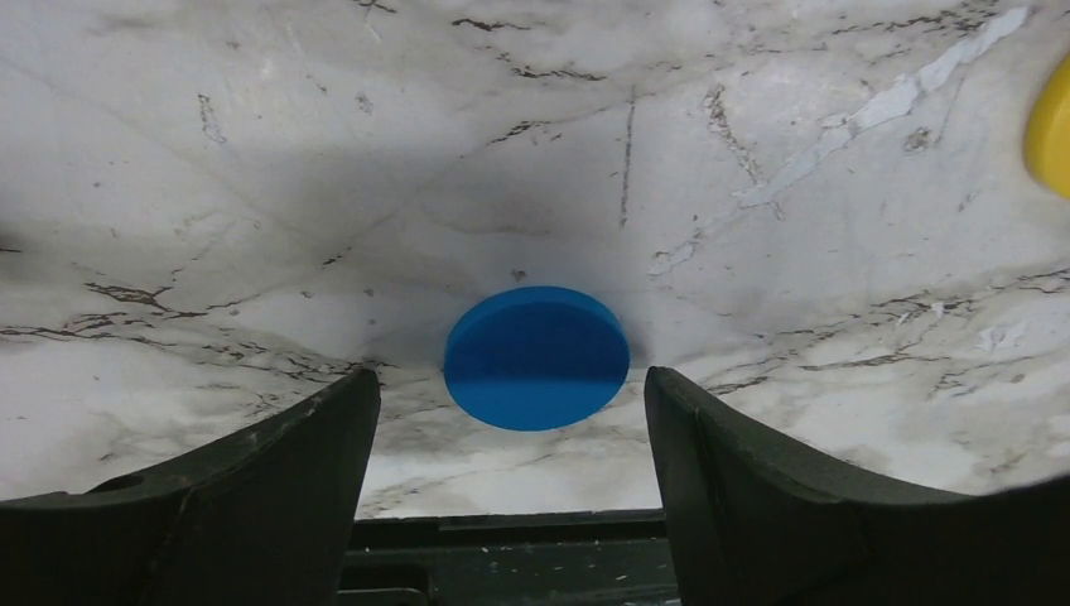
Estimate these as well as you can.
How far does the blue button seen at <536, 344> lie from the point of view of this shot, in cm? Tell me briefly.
Depth: 14.2 cm.
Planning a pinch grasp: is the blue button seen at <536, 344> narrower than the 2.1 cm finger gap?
no
